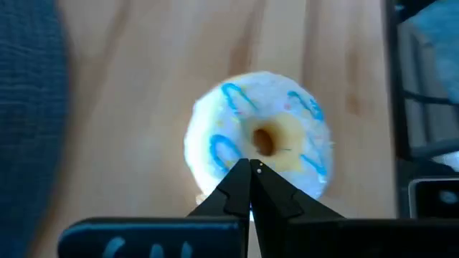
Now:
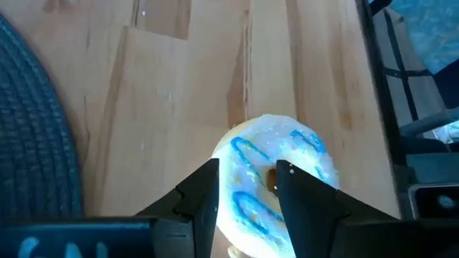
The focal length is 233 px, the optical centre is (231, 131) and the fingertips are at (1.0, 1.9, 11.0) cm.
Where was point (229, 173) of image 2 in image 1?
[212, 115]
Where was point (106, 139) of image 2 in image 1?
[100, 68]
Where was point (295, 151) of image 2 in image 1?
[289, 111]
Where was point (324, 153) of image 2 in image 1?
[321, 121]
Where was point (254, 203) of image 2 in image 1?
[232, 150]
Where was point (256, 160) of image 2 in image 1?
[244, 108]
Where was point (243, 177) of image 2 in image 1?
[226, 122]
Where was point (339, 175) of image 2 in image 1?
[334, 148]
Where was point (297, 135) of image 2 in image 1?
[294, 96]
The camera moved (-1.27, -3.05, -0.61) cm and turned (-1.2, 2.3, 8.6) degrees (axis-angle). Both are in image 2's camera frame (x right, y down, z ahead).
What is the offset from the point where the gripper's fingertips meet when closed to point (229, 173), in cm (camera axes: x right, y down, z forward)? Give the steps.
Match in image 1: (212, 115)
Lens distortion: small
With the camera's turn undone = (212, 115) rotated by (1.2, -2.3, -8.6) degrees = (200, 114)
Disparity in y = 114 − 173 = -59 px
Pixels from centre = 114 − 131 = -17 px
Depth = (focal length × move down − pixels from centre × move ahead) / disparity = (233 × (-3.05) − (-17) × (-0.61)) / (-59) = (-710.65 − 10.37) / (-59) = -721.02 / (-59) = 12.2 cm
Right of the camera = (x − centre x) × depth / focal length = (229 − 231) × 12.2 / 233 = -0.1 cm
Down from the camera = (y − centre y) × depth / focal length = (173 − 131) × 12.2 / 233 = 2.2 cm
From the fingertips = (right, down, depth) − fingertips = (-0.1, 2.2, 12.2) − (1.0, 1.9, 11.0) = (-1.1, 0.3, 1.2) cm
Between the fingers? maybe
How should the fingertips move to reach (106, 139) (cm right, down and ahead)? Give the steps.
Match in image 1: (100, 68)
Lens distortion: small
With the camera's turn undone = (100, 68) rotated by (1.2, -2.3, -8.6) degrees = (78, 83)
Disparity in y = 83 − 139 = -56 px
Pixels from centre = 83 − 131 = -48 px
Depth = (focal length × move down − pixels from centre × move ahead) / disparity = (233 × (-3.05) − (-48) × (-0.61)) / (-56) = (-710.65 − 29.28) / (-56) = -739.93 / (-56) = 13.2 cm
Right of the camera = (x − centre x) × depth / focal length = (106 − 231) × 13.2 / 233 = -7.1 cm
Down from the camera = (y − centre y) × depth / focal length = (139 − 131) × 13.2 / 233 = 0.5 cm
From the fingertips = (right, down, depth) − fingertips = (-7.1, 0.5, 13.2) − (1.0, 1.9, 11.0) = (-8.1, -1.4, 2.2) cm
Between the fingers? no
